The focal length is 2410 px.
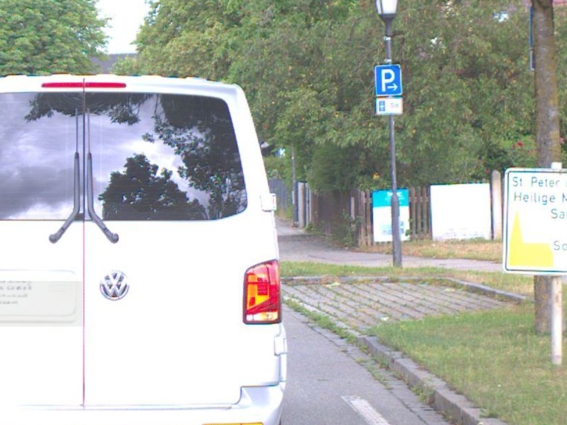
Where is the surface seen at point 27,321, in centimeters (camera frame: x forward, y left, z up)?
(1024, 109, -46)

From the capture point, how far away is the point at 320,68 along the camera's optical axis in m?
42.7

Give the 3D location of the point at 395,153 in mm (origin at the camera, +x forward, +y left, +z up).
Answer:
(41075, -1906, 997)

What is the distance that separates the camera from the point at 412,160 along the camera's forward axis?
4064 centimetres

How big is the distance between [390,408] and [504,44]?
79.7 ft

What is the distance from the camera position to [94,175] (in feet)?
33.6

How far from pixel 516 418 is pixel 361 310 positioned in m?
12.7

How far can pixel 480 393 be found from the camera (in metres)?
15.7

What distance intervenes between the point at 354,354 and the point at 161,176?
10.5m

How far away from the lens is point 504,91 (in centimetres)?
4115

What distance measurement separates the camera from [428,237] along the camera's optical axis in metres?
41.1

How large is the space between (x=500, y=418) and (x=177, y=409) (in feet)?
14.0

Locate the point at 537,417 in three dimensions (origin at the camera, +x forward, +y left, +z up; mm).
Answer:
(13976, -1459, -1174)

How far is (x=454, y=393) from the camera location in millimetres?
16116

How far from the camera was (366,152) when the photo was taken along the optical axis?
4427cm

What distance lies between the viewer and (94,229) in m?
10.3

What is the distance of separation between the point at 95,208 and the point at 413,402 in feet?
21.0
